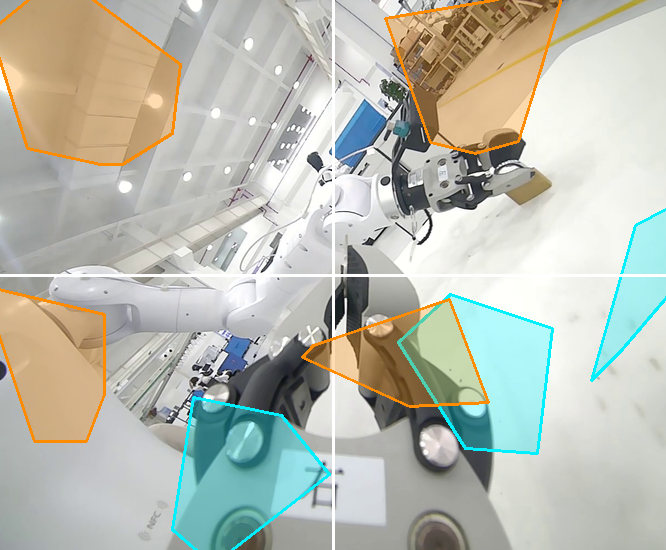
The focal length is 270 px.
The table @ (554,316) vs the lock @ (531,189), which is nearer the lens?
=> table
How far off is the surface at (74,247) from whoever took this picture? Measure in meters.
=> 3.44
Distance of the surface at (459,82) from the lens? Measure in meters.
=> 4.93
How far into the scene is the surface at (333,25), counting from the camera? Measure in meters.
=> 4.54
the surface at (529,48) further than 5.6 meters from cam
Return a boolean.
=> False
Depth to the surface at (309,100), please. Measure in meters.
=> 5.73
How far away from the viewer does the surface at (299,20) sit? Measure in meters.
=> 4.21
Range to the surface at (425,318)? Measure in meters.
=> 0.40
